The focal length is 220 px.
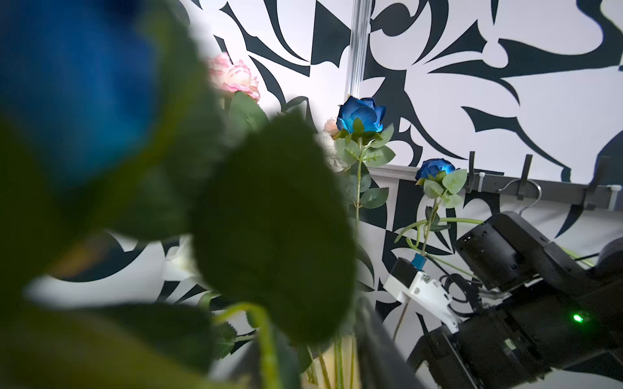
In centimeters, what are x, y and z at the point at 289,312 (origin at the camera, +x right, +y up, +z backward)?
(-0.8, -3.5, -6.5)

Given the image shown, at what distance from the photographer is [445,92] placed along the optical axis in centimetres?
48.5

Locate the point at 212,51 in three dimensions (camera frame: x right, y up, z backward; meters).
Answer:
(-0.179, 0.218, -0.371)

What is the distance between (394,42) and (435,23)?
0.326ft

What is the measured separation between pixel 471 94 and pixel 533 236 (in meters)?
0.35

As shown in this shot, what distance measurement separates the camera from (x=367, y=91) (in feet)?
2.04

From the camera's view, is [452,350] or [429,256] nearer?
[452,350]

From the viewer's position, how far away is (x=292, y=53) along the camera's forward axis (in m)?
0.48

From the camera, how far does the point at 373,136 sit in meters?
0.29

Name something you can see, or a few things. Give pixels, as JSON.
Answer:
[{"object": "blurred blue bloom", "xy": [73, 85]}]

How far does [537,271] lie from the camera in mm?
194

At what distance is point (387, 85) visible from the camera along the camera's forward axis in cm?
57.9

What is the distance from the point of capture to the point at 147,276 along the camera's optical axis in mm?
360

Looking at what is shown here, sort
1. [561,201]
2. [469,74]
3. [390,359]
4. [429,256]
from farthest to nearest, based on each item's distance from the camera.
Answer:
[429,256]
[469,74]
[561,201]
[390,359]

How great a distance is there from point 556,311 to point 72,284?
55.1 centimetres

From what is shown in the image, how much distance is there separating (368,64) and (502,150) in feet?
1.28

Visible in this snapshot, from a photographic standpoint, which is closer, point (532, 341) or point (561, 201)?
point (532, 341)

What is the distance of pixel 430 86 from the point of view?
0.51m
